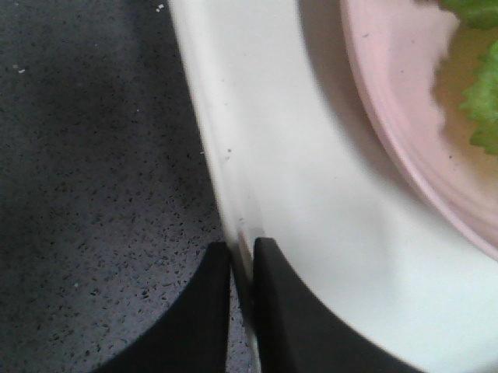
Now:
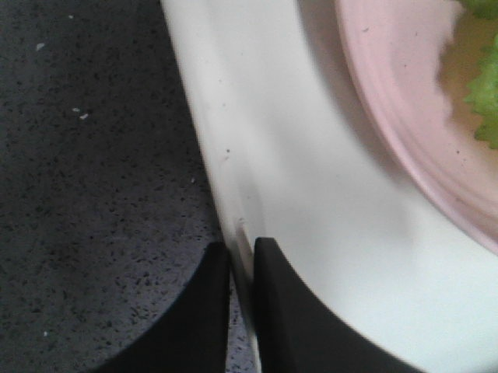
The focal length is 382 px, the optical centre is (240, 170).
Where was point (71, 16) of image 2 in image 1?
[17, 4]
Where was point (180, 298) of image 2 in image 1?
on the gripper
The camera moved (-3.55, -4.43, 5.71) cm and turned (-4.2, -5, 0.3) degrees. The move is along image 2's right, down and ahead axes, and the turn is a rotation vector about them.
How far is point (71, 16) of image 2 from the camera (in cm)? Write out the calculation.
In image 1: (17, 4)
Lens distortion: small
Without the rotation = (17, 4) rotated by (4.2, 5, -0.3) degrees = (52, -21)
Shift in y = -21 − 16 = -37 px
Pixels from centre = -21 − 170 = -191 px
Depth = (focal length × move down − pixels from centre × move ahead) ÷ shift = (382 × (-4.43) − (-191) × 5.71) ÷ (-37) = (-1692.26 − (-1090.61)) ÷ (-37) = -601.65 ÷ (-37) = 16.3 cm
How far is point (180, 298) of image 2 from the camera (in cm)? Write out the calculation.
In image 1: it moves with the camera, so can't triangulate
Depth ≈ 8.3 cm
